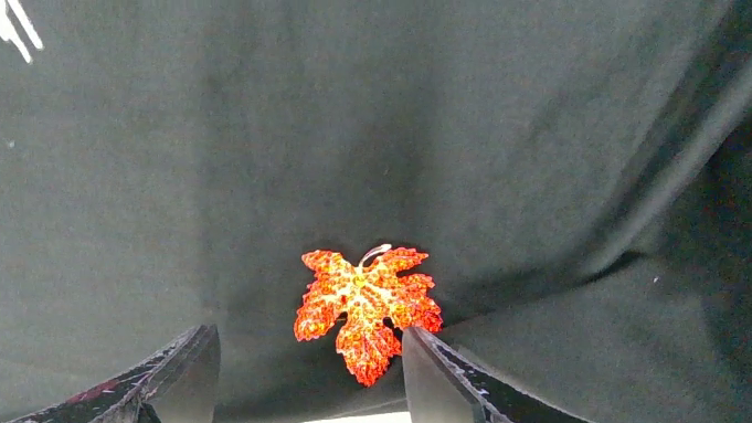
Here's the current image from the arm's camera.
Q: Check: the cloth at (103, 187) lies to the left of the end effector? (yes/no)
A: Yes
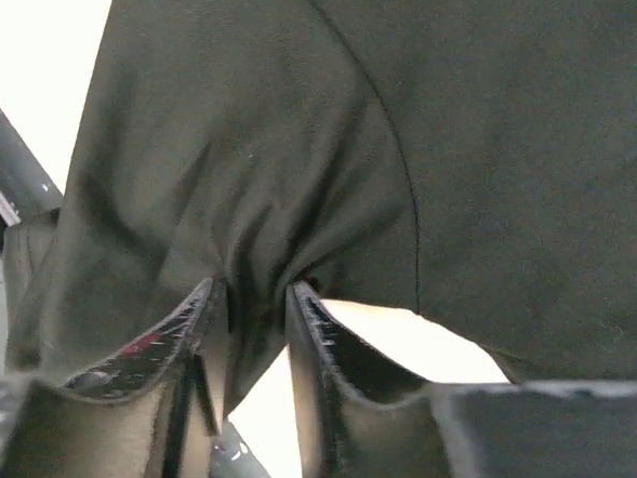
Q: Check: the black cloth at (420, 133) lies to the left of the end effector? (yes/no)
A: No
